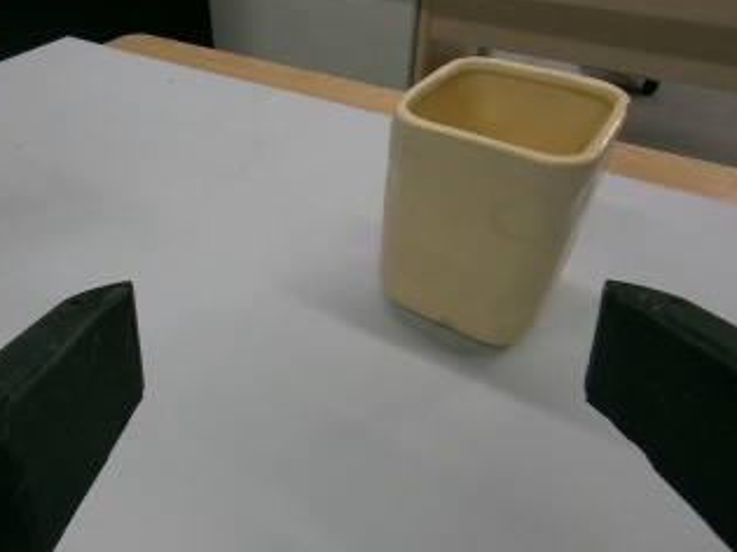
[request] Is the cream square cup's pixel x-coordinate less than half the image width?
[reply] no
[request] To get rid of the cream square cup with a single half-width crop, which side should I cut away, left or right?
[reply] right
